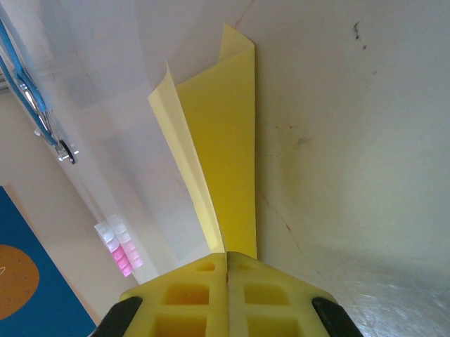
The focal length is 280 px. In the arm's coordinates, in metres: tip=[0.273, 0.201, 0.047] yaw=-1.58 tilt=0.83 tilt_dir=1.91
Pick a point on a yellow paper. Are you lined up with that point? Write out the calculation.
Yellow paper: at (207, 121)
Where the gripper would land if lowered vertically: (290, 210)
Gap right in the picture ≈ -0.029 m
Gap up in the picture ≈ 0.037 m
Picture right, in the arm's axes = (cos(yaw), sin(yaw)) = (cos(-1.58), sin(-1.58)) = (-0.009, -1.000)
Picture up, in the arm's axes = (-sin(yaw), cos(yaw)) = (1.000, -0.009)
Move = gap right × picture right + gap up × picture up = -0.029 × (-0.009, -1.000) + 0.037 × (1.000, -0.009) = (0.037, 0.029) m
Target = tip + move = (0.273, 0.201) + (0.037, 0.029) = (0.310, 0.230) m
Length of the move = √(0.037² + 0.029²) = 0.047 m
Lined up (within 0.02 m)? 0.047 ≥ 0.02, so no
